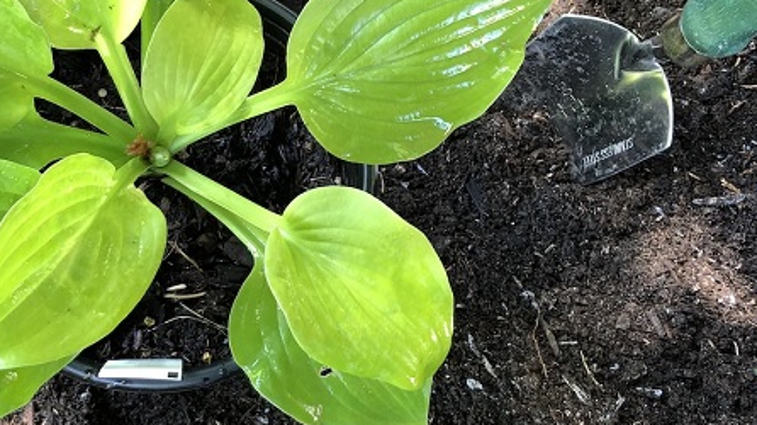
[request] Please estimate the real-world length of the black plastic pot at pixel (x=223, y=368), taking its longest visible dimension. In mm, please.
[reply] Roughly 234 millimeters.
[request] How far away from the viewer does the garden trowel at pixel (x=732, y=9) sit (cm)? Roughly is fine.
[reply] Roughly 62 centimeters.
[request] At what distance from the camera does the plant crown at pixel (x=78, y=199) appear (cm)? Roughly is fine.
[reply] Roughly 59 centimeters.
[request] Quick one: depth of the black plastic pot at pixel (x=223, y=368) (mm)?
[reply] Roughly 699 millimeters.
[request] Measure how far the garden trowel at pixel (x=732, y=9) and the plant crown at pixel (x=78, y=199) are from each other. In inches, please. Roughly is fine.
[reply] Roughly 13 inches.
